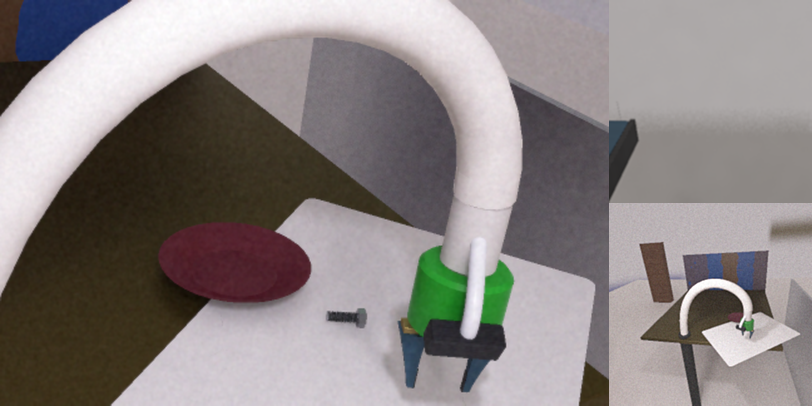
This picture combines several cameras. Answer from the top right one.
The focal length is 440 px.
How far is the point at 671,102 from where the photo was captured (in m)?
0.140

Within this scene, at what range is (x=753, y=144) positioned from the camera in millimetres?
143

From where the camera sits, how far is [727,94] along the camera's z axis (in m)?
0.136

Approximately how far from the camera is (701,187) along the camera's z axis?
0.154 m

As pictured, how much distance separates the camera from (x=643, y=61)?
0.440ft
